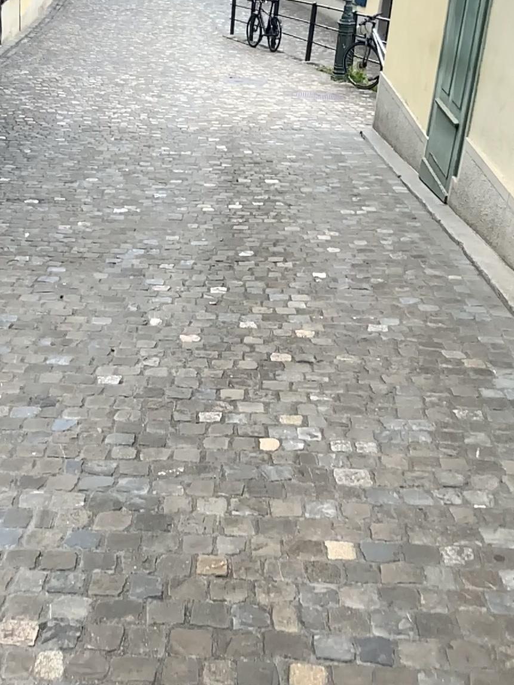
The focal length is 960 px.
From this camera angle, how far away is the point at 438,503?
9.29ft

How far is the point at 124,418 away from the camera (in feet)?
10.8

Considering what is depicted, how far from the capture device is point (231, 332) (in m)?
4.12

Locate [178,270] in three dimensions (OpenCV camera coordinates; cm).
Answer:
(-41, -38, 496)

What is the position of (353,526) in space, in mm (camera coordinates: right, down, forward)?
(268, 512, 2695)

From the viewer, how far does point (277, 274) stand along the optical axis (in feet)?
16.3

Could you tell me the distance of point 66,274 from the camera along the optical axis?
4798 mm

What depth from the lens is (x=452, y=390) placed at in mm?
3656

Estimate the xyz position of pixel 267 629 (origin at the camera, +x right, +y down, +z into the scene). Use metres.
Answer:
(0.02, 0.67, 2.24)

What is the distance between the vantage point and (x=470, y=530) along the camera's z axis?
2696mm

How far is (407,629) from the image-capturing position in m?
2.26

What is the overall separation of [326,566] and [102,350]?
5.48 ft

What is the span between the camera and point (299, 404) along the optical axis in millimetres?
3466
